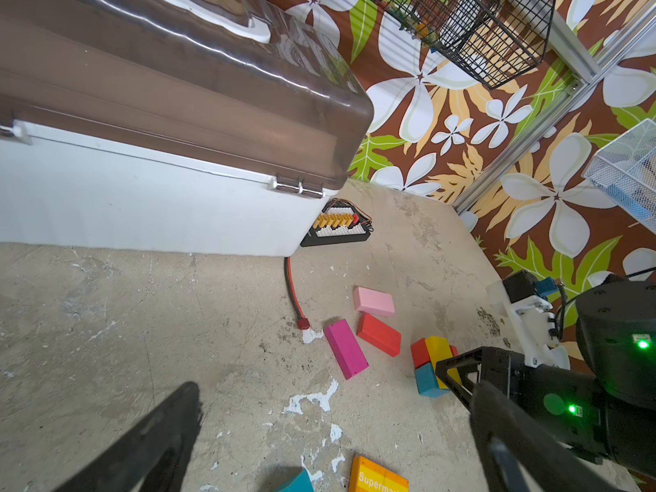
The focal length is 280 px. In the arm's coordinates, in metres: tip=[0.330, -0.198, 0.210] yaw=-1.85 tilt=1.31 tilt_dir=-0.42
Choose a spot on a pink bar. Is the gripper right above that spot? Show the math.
Pink bar: at (344, 345)
Where the gripper would land: (214, 490)
Gap right in the picture: about 0.109 m
Gap up in the picture: about 0.127 m
Picture right, in the arm's axes = (cos(yaw), sin(yaw)) = (cos(-1.85), sin(-1.85)) = (-0.276, -0.961)
Picture up, in the arm's axes = (-sin(yaw), cos(yaw)) = (0.961, -0.276)
Move = gap right * picture right + gap up * picture up = 0.109 * (-0.276, -0.961) + 0.127 * (0.961, -0.276) = (0.092, -0.140) m
Goal = tip + move = (0.330, -0.198) + (0.092, -0.140) = (0.422, -0.338) m
Distance to move = sqrt(0.092^2 + (-0.140)^2) = 0.168 m
Lined up (within 0.02 m)? 0.168 >= 0.02, so no
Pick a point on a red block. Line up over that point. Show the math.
Red block: at (374, 332)
Where the gripper would land: (214, 490)
Gap right in the picture: about 0.154 m
Gap up in the picture: about 0.155 m
Picture right, in the arm's axes = (cos(yaw), sin(yaw)) = (cos(-1.85), sin(-1.85)) = (-0.276, -0.961)
Picture up, in the arm's axes = (-sin(yaw), cos(yaw)) = (0.961, -0.276)
Move = gap right * picture right + gap up * picture up = 0.154 * (-0.276, -0.961) + 0.155 * (0.961, -0.276) = (0.106, -0.191) m
Goal = tip + move = (0.330, -0.198) + (0.106, -0.191) = (0.436, -0.389) m
Distance to move = sqrt(0.106^2 + (-0.191)^2) = 0.218 m
Lined up before moving (within 0.02 m)? 0.218 >= 0.02, so no
